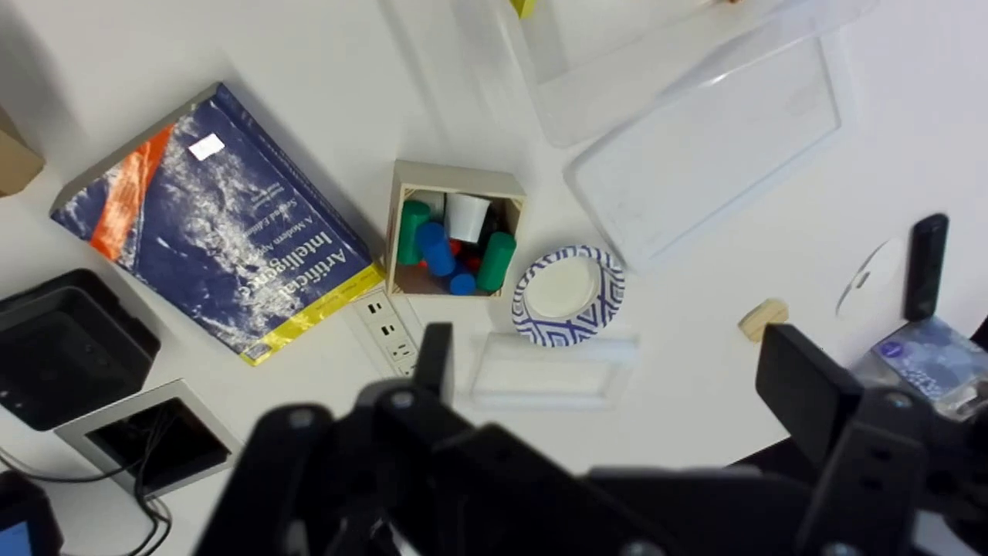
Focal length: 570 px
Sweeping sideways from the photo's centre, which direction gets you to the edge without ever passing the blue book, left or right? Right
If the camera swivels sideways, in which direction, right or left, is the blue book lost before it is ever centred? Right
